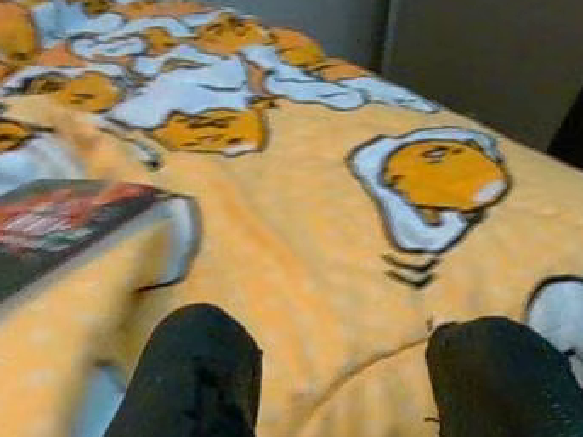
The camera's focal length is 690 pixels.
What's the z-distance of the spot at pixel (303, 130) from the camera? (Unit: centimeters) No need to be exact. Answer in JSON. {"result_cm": 71}
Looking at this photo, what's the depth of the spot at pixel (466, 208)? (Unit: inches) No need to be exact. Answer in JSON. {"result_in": 23}
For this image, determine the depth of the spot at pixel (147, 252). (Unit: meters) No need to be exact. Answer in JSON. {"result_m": 0.44}
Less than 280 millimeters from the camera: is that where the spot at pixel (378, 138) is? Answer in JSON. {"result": false}
